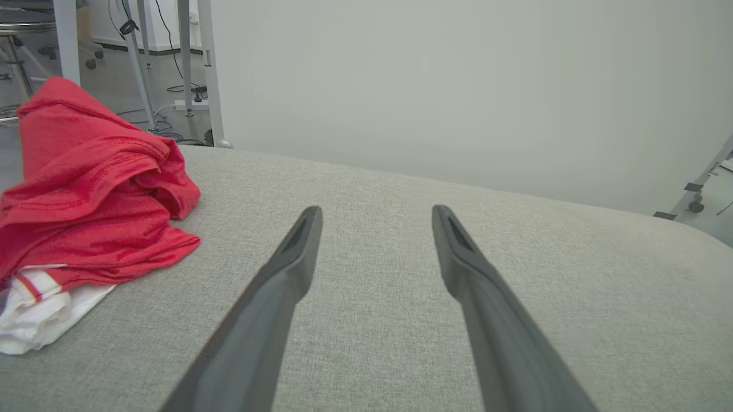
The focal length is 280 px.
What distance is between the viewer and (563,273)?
0.972 feet

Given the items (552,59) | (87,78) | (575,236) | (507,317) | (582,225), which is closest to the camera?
(507,317)

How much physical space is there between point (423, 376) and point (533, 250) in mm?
212

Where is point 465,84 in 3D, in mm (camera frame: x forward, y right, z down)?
(584, 213, -235)

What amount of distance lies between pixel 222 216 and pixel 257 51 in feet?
1.50

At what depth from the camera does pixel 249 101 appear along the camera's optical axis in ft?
2.17

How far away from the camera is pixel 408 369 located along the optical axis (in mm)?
194

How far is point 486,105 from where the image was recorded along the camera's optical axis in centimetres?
60.0

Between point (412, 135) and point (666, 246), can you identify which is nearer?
point (666, 246)

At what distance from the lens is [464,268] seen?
0.08 metres

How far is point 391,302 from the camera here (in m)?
0.23

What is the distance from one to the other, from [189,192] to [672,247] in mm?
662

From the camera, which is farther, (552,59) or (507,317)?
(552,59)

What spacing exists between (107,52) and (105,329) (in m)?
3.17

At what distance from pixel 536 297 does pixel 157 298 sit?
0.33 m

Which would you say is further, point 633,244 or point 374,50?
point 374,50

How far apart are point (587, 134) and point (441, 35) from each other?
0.39 meters

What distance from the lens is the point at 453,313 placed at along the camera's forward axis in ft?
0.77

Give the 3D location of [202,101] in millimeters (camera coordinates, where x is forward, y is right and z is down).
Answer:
(1545, -906, -528)

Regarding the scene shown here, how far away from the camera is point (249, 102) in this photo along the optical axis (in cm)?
66.0

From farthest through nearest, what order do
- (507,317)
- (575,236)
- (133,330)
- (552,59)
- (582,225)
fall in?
(552,59)
(582,225)
(575,236)
(133,330)
(507,317)

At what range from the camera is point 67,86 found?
0.740 ft

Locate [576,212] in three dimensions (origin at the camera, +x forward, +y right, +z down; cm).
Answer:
(45.3, 35.1, 2.7)
